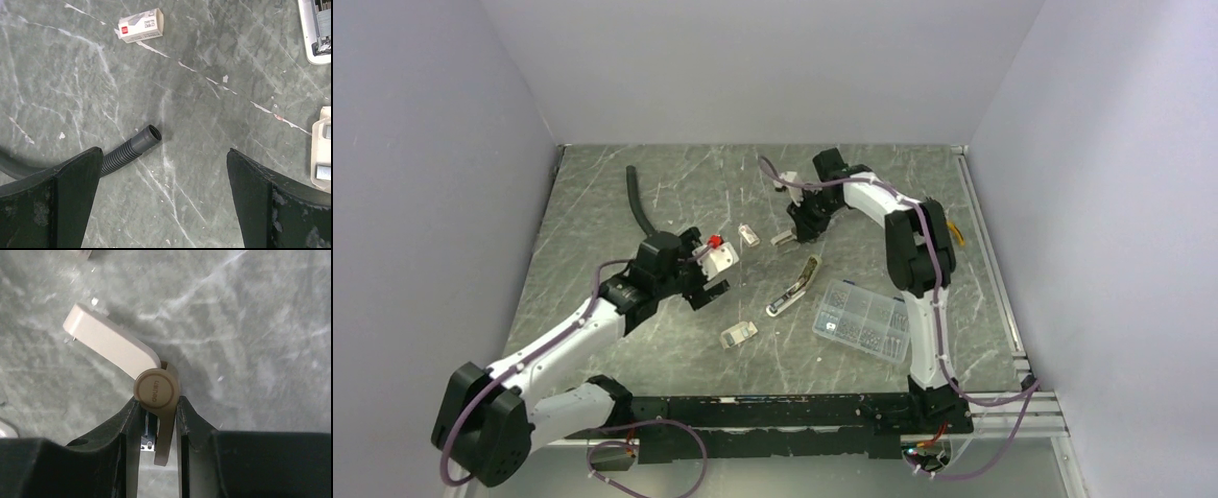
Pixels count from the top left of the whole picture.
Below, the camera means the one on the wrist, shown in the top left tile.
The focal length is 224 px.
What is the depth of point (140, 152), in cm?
26.9
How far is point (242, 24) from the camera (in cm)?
24.6
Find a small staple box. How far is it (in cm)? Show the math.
Position in the image: (141, 24)
Endpoints: (119, 31), (163, 21)
Size in the image = sqrt((163 - 119)^2 + (31 - 21)^2) = 45 px
Physical size: about 5.9 cm
Depth = focal length * physical size / size in the image = 224 * 5.9 / 45 = 29.4 cm
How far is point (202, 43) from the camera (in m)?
0.26
